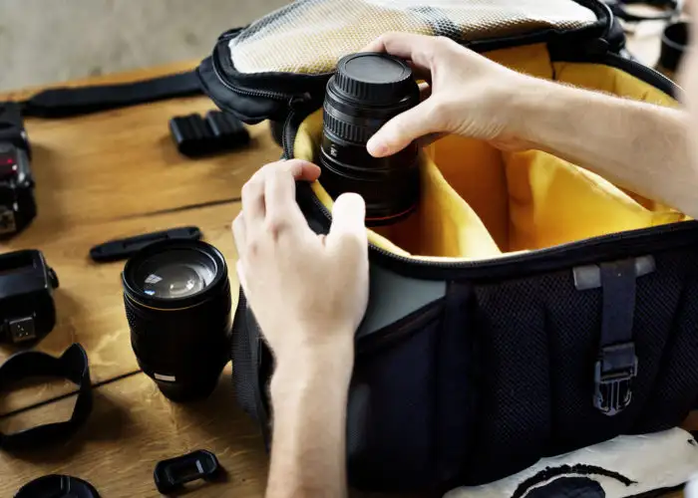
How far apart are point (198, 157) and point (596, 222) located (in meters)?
0.50

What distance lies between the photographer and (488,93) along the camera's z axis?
2.18 ft

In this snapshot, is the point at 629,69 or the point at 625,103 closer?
the point at 625,103

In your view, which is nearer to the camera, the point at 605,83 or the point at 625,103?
the point at 625,103

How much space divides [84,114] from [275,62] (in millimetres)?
393

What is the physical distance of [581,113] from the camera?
2.19 ft

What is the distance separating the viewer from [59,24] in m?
1.81

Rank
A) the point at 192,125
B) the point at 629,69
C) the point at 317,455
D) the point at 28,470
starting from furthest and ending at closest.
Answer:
the point at 192,125 → the point at 629,69 → the point at 28,470 → the point at 317,455

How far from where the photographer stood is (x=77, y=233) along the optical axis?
881mm

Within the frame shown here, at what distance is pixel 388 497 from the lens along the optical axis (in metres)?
0.66

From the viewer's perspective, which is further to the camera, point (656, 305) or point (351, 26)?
point (351, 26)

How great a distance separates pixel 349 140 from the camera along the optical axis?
25.4 inches

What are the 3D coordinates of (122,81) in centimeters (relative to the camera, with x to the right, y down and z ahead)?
(-30, -23, 110)

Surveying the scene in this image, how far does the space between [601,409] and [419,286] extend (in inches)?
7.1

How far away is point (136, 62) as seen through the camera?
6.15 feet

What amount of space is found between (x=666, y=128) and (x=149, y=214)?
540 millimetres

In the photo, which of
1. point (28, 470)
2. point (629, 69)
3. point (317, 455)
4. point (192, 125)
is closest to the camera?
point (317, 455)

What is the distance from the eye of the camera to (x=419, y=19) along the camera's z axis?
31.5 inches

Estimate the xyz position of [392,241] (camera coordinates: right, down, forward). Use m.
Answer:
(0.04, -0.01, 0.72)

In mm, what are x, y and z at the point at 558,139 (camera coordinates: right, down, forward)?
(172, -89, 674)

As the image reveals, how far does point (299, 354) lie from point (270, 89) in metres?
0.29

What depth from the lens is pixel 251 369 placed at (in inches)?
25.5

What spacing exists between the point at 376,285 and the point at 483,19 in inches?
14.3
